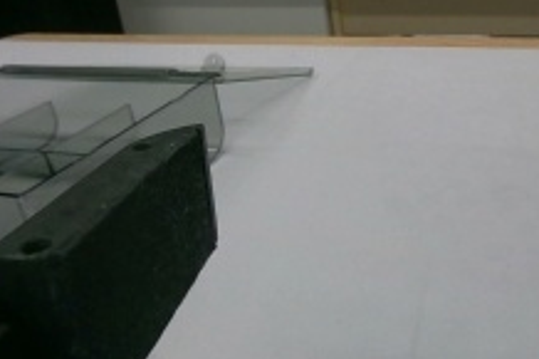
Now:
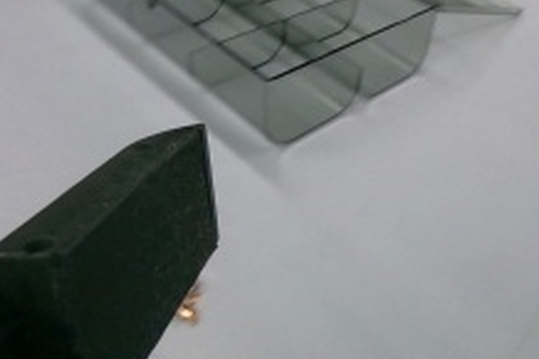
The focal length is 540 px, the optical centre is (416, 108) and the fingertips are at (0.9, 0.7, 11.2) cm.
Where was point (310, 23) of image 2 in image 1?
[80, 147]
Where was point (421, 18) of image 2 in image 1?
[199, 90]
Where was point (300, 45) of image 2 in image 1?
[70, 166]
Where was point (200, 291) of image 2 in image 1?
out of view
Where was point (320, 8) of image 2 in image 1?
[88, 129]
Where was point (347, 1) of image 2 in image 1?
[118, 115]
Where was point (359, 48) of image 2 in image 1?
[134, 133]
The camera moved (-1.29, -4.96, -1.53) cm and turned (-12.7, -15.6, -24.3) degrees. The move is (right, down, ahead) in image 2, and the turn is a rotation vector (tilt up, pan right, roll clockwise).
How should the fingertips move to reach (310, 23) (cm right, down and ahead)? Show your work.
Same point in image 1: (80, 147)
Lens distortion: small
Corrected for the turn = (80, 147) rotated by (12.7, 15.6, 24.3) degrees = (284, -70)
Disparity in y = -70 - 23 = -93 px
Pixels from centre = -70 - 108 = -178 px
Depth = (focal length · move down - pixels from centre · move ahead) / disparity = (540 · (-4.96) - (-178) · (-1.53)) / (-93) = (-2678.4 - 272.34) / (-93) = -2950.74 / (-93) = 31.7 cm
Right of the camera = (x - centre x) · depth / focal length = (310 - 416) · 31.7 / 540 = -6.2 cm
Down from the camera = (y - centre y) · depth / focal length = (23 - 108) · 31.7 / 540 = -5.0 cm
Offset = (right, down, depth) - fingertips = (-6.2, -5.0, 31.7) - (0.9, 0.7, 11.2) = (-7.1, -5.7, 20.5) cm
Would the fingertips close on that exact spot? no
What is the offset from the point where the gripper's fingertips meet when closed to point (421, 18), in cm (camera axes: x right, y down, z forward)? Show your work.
Same point in image 1: (199, 90)
Lens distortion: small
Corrected for the turn = (199, 90) rotated by (12.7, 15.6, 24.3) degrees = (397, -82)
Disparity in y = -82 - 18 = -100 px
Pixels from centre = -82 - 108 = -190 px
Depth = (focal length · move down - pixels from centre · move ahead) / disparity = (540 · (-4.96) - (-190) · (-1.53)) / (-100) = (-2678.4 - 290.7) / (-100) = -2969.1 / (-100) = 29.7 cm
Right of the camera = (x - centre x) · depth / focal length = (421 - 416) · 29.7 / 540 = 0.3 cm
Down from the camera = (y - centre y) · depth / focal length = (18 - 108) · 29.7 / 540 = -5.0 cm
Offset = (right, down, depth) - fingertips = (0.3, -5.0, 29.7) - (0.9, 0.7, 11.2) = (-0.6, -5.7, 18.5) cm
Would the fingertips close on that exact spot? no
